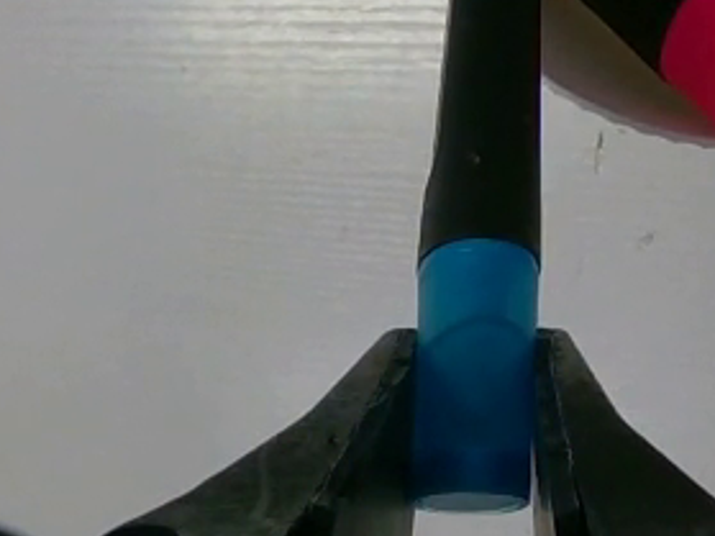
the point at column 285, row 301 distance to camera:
13.3 inches
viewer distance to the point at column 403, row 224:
12.2 inches
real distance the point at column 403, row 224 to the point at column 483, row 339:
7.1 inches
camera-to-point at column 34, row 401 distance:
15.6 inches
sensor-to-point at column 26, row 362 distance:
15.4 inches
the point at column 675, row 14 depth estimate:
7.0 inches
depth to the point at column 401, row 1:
11.4 inches
